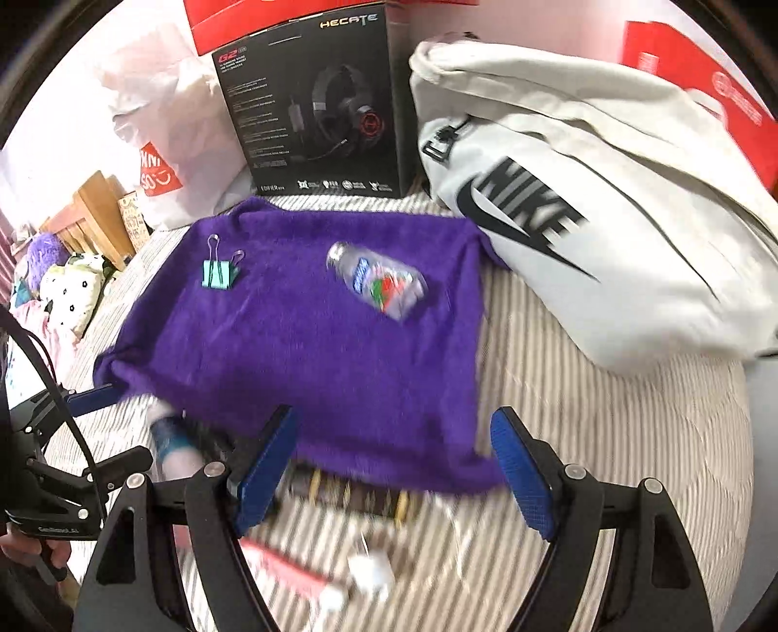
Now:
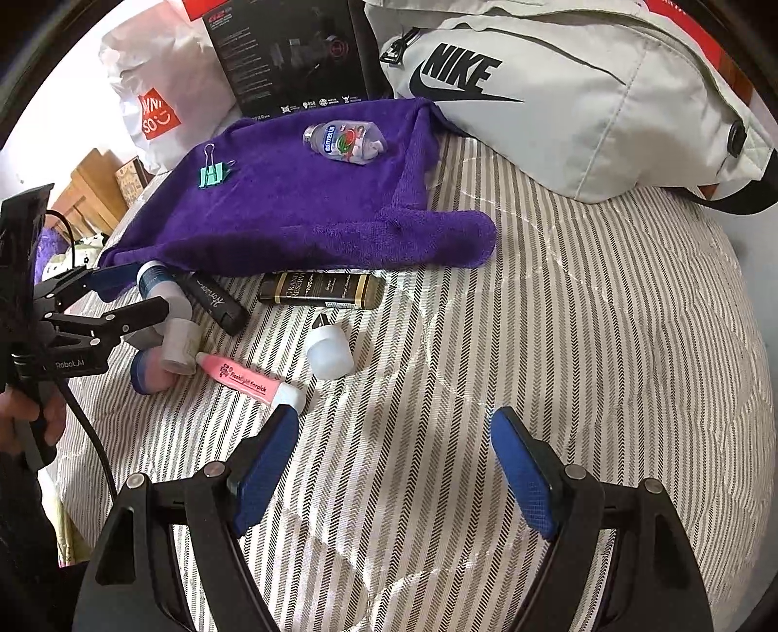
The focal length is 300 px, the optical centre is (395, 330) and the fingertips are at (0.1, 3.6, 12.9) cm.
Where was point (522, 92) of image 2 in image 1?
[601, 269]
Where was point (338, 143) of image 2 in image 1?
[371, 287]
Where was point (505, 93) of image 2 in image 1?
[580, 262]
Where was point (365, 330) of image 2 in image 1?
[403, 544]
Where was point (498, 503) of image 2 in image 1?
out of view
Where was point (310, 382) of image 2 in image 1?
[352, 581]
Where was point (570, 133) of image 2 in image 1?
[640, 331]
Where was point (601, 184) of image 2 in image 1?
[646, 365]
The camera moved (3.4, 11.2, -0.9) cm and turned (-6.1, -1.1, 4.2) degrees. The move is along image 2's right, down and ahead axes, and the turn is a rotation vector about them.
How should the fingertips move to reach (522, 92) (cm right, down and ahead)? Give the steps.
Match in image 1: (601, 269)
Lens distortion: too large to triangulate
Estimated depth ≈ 15.2 cm
Right of the camera ≈ 9.3 cm
Down from the camera ≈ -17.4 cm
From the fingertips = (right, down, depth) − fingertips = (9.3, -17.4, 15.2) − (0.1, 3.6, 12.9) = (9.2, -21.0, 2.3) cm
Would the fingertips close on that exact spot? no
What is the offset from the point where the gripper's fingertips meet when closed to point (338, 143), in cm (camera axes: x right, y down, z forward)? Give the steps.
Match in image 1: (371, 287)
Lens distortion: too large to triangulate
Estimated depth ≈ 22.5 cm
Right of the camera ≈ -5.1 cm
Down from the camera ≈ -16.6 cm
From the fingertips = (right, down, depth) − fingertips = (-5.1, -16.6, 22.5) − (0.1, 3.6, 12.9) = (-5.2, -20.2, 9.6) cm
Would the fingertips close on that exact spot? no
